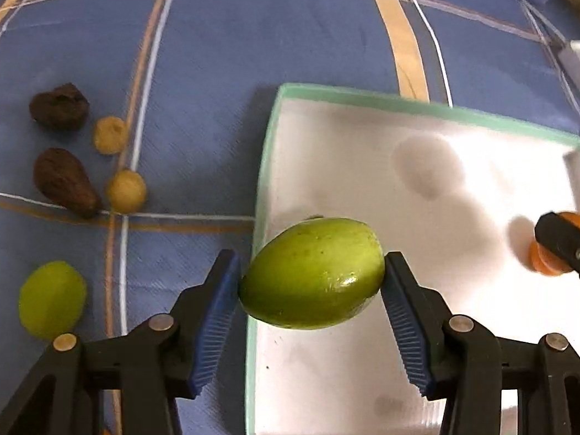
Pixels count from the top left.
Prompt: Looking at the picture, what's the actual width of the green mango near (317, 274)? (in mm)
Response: 48 mm

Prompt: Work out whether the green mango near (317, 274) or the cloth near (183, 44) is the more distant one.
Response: the cloth

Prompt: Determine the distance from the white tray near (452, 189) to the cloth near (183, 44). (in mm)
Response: 230 mm

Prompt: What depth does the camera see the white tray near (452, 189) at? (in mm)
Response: 224 mm

